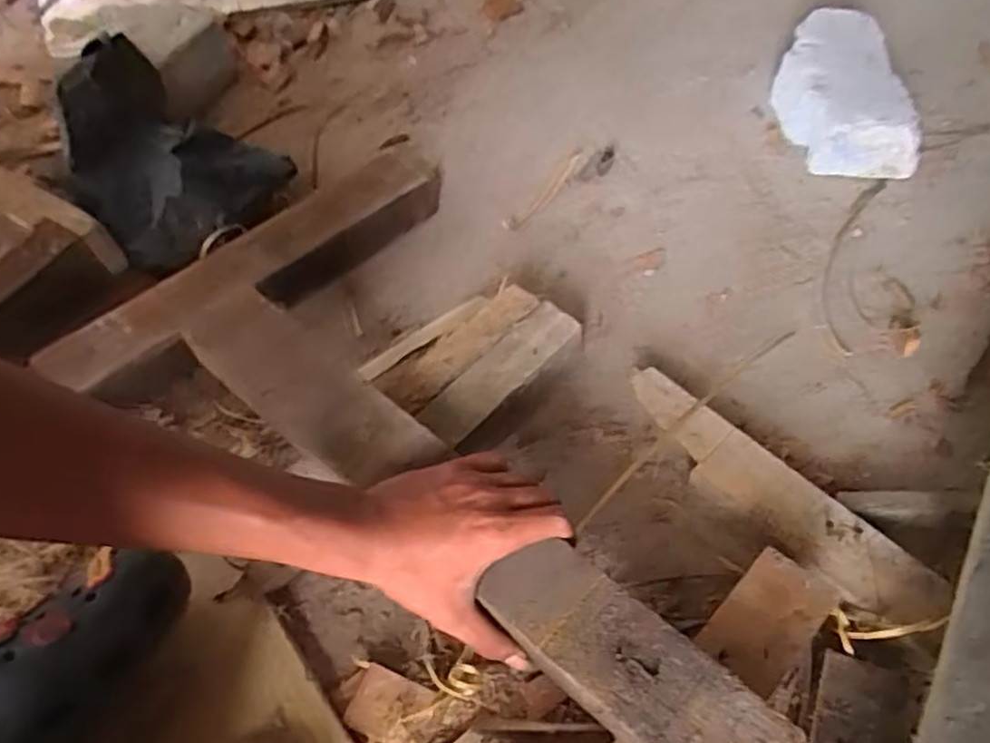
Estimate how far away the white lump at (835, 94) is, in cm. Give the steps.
Edge pixels: (842, 7), (842, 178)
Physical size: about 19.2 cm
Size in pixels = 178 - 7 = 171 px
Focal length: about 710 px
Distance from the camera = focal length * physical size / size in pixels = 710 * 19.2 / 171 = 79.7 cm
